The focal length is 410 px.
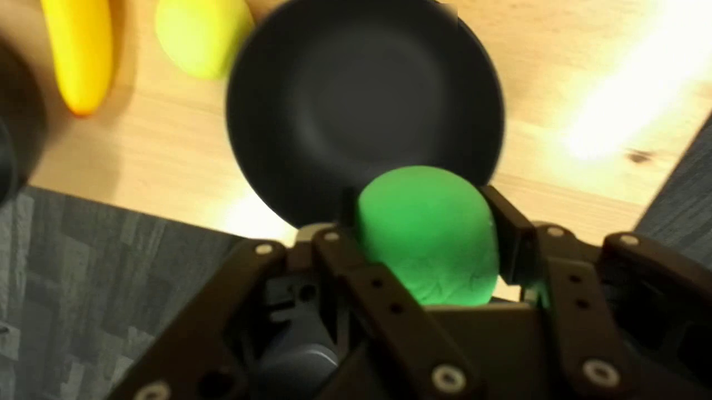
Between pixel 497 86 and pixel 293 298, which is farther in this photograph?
pixel 497 86

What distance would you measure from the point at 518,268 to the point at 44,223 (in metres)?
1.840

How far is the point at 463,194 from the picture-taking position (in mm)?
141

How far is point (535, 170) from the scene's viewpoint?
0.317 m

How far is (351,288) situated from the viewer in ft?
0.294

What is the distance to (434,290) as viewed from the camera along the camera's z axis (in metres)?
0.128

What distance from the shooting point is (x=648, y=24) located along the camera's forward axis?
0.855ft

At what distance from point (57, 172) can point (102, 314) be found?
5.094ft

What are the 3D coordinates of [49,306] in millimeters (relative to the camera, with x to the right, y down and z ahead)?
(-1283, 437, 1708)

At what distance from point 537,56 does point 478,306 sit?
24.3 centimetres

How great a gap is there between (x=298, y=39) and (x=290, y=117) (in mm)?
61

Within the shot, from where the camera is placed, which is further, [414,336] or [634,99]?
[634,99]

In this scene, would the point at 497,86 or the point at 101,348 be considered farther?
the point at 101,348

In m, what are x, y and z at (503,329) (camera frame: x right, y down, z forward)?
(0.031, 0.027, 0.087)

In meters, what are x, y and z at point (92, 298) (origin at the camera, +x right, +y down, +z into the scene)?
(-1.059, 0.388, 1.637)

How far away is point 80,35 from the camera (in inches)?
11.79

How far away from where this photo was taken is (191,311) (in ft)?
0.291

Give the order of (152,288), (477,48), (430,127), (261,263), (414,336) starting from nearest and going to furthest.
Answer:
(414,336) < (261,263) < (477,48) < (430,127) < (152,288)

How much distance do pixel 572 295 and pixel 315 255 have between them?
0.213 feet

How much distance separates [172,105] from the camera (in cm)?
34.3

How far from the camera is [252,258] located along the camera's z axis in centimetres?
11.0

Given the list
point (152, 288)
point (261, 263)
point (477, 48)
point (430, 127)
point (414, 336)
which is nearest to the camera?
point (414, 336)

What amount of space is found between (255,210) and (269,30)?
0.562ft
